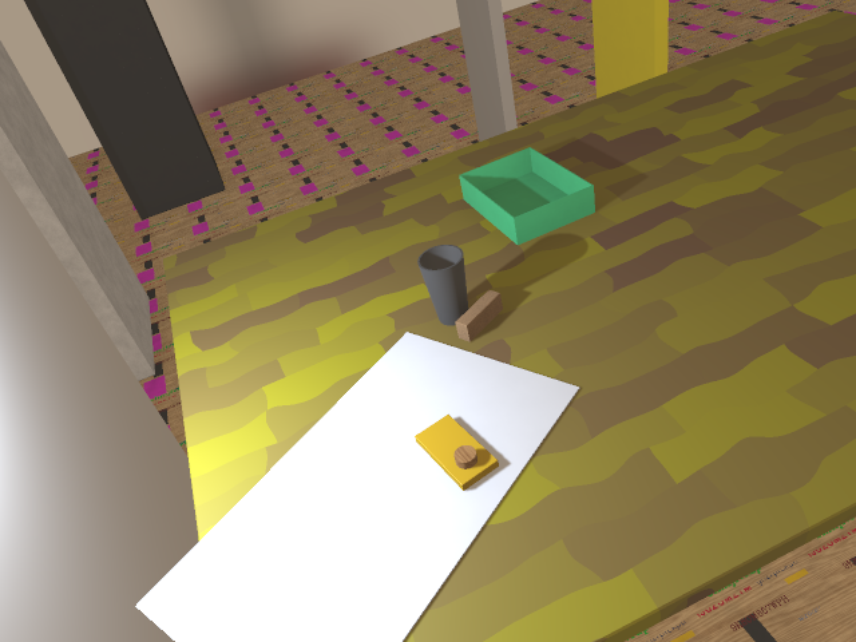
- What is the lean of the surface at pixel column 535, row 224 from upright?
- 0°.
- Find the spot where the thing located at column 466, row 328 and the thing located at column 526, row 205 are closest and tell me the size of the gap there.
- 17 centimeters.
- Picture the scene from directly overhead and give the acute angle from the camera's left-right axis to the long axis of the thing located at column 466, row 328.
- 50°.
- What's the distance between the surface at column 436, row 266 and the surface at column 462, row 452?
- 33 centimeters.
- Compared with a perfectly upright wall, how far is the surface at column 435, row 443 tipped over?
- 89°.
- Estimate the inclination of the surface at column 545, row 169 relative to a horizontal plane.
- 89°.
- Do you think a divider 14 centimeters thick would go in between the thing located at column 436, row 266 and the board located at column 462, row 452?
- Yep.
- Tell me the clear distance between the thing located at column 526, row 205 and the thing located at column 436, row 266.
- 18 centimeters.
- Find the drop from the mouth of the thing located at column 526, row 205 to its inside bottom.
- 5 centimeters.
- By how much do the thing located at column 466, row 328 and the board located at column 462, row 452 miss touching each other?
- 16 centimeters.
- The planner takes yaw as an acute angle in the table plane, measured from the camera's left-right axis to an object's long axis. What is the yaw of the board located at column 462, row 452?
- 56°.
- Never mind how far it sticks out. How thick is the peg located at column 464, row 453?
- 3 centimeters.
